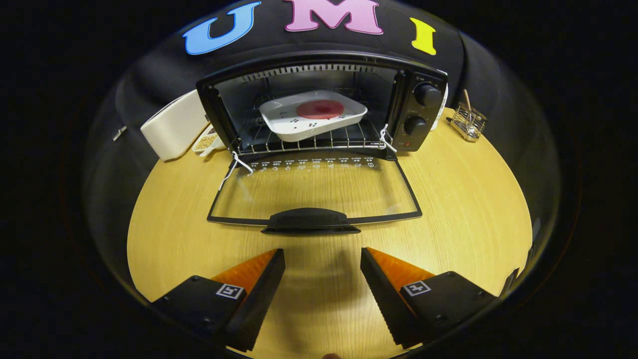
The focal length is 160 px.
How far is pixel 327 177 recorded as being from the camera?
0.840 ft

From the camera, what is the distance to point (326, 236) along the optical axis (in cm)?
20.0

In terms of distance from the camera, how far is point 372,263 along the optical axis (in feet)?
0.367

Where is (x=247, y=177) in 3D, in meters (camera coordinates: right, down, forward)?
(-0.132, -0.017, 0.265)

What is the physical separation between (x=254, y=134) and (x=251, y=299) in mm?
310

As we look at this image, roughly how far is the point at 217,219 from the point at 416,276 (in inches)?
8.75

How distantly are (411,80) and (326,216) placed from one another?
0.215m

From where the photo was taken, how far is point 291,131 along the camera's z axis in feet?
0.629

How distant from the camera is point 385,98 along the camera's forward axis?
19.6cm

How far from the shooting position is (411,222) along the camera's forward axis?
202mm

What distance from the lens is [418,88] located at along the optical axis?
14.3 cm

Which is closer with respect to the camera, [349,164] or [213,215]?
[213,215]

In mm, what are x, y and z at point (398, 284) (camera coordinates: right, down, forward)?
(46, 70, 76)

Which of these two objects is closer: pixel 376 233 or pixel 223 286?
pixel 223 286

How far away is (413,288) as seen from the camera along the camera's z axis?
6.1 centimetres

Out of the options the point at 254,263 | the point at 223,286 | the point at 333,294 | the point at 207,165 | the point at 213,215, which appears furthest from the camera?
the point at 207,165

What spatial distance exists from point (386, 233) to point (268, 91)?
404mm

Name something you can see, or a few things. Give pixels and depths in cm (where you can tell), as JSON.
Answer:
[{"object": "wire rack", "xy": [309, 142]}, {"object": "white tray", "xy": [313, 120], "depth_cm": 20.8}, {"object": "door handle", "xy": [309, 220], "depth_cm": 16.9}, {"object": "wooden table", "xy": [463, 219]}]
